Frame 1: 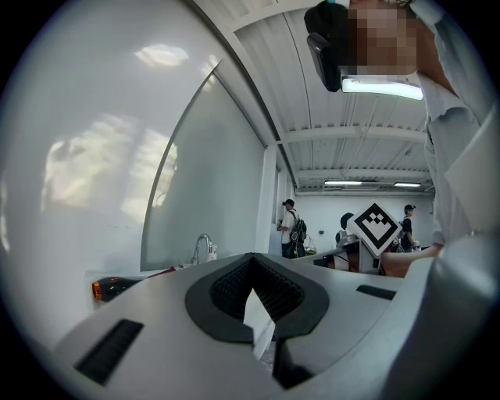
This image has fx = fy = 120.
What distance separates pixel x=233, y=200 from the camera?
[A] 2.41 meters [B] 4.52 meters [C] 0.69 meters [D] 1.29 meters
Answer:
D
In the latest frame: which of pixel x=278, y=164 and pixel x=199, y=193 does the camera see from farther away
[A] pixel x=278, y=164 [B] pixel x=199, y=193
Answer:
A
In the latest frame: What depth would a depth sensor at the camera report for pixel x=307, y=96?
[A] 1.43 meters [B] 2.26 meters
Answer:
A
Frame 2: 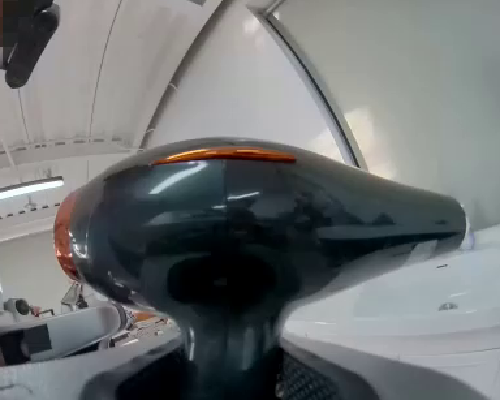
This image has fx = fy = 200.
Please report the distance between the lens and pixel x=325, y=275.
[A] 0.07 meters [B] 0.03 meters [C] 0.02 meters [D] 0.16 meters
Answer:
A
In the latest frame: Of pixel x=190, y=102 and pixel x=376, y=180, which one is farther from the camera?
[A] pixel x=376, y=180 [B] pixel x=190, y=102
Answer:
B
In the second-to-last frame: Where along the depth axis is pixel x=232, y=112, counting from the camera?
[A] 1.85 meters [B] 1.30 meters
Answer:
B
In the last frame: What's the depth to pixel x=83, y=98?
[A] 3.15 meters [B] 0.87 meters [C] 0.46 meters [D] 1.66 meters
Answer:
D
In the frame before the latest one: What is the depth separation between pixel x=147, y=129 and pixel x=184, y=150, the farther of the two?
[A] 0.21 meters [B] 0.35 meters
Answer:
B
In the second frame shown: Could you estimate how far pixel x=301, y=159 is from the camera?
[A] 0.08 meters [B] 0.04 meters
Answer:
A
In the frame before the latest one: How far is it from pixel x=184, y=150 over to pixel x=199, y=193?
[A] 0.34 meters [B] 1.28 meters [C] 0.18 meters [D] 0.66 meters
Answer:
A
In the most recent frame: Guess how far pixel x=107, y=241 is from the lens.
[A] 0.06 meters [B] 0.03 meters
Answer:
A
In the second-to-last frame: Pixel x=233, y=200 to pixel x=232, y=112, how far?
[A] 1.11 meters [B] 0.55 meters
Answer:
A
